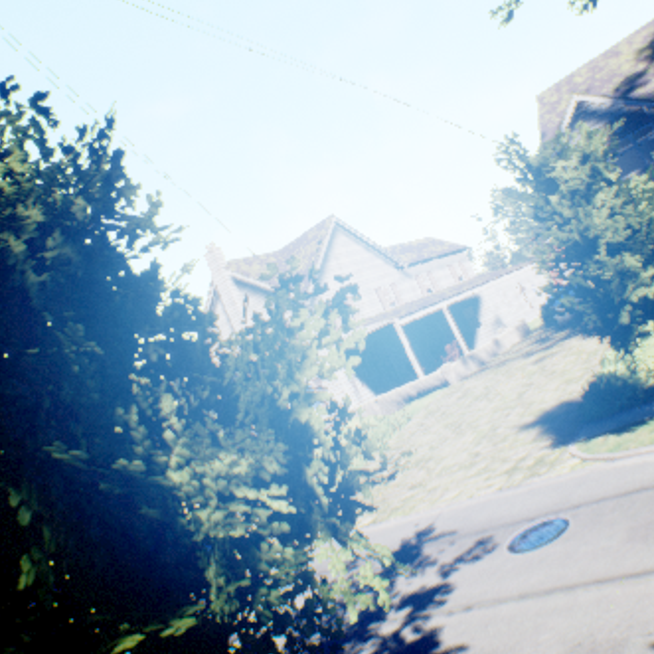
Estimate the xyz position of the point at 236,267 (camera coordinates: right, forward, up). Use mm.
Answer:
(-5472, 38668, 3862)

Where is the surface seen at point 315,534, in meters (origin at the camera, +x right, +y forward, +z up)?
(-0.07, 4.66, -1.36)

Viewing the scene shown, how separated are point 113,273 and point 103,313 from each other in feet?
1.70

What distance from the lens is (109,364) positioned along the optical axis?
159 inches

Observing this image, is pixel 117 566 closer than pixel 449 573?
Yes

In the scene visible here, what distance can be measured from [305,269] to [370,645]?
92.9ft

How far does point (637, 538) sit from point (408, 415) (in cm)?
2071

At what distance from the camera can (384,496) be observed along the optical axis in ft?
63.7

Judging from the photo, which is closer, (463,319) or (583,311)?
(583,311)

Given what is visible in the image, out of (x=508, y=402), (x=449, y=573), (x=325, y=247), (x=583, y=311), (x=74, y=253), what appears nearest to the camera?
(x=74, y=253)

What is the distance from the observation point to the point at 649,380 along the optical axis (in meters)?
16.7

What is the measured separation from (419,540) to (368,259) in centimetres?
2877

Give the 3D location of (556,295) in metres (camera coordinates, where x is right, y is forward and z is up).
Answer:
(4.70, 12.78, 0.71)

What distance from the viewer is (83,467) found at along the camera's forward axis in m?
3.05

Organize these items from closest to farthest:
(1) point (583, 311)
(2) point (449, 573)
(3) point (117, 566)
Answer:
(3) point (117, 566)
(2) point (449, 573)
(1) point (583, 311)

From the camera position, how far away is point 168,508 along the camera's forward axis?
3.92m

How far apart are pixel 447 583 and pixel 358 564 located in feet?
12.3

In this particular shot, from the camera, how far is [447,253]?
157 ft

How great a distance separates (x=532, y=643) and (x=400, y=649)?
2258mm

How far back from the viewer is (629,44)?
2910cm

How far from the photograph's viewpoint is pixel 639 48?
28238mm

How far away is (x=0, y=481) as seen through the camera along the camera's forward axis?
12.1 feet

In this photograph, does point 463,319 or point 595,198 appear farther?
point 463,319
